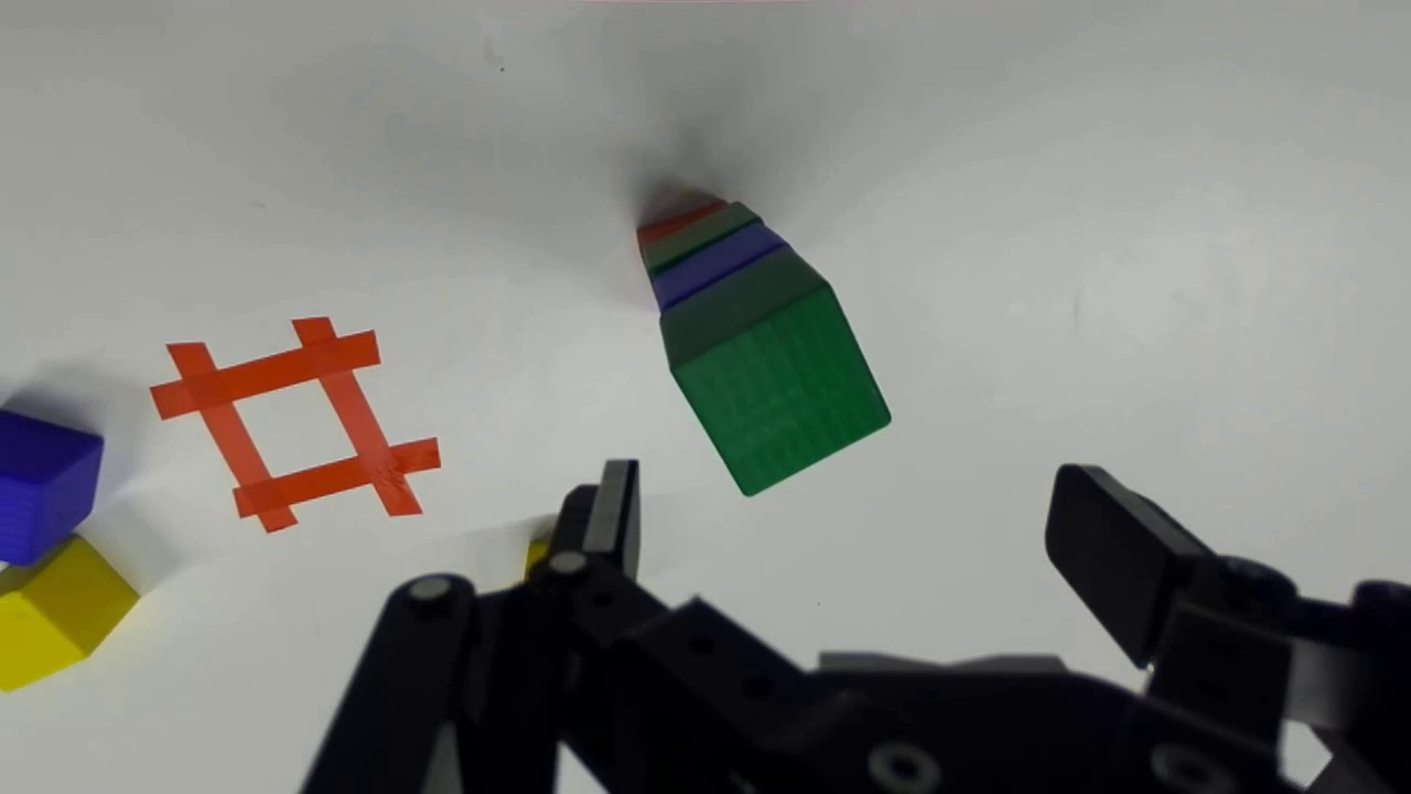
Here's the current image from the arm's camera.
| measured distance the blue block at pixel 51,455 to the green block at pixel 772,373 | 0.38 meters |
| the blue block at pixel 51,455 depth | 0.37 meters |
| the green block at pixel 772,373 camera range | 0.21 meters |
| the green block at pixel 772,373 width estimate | 0.05 meters |
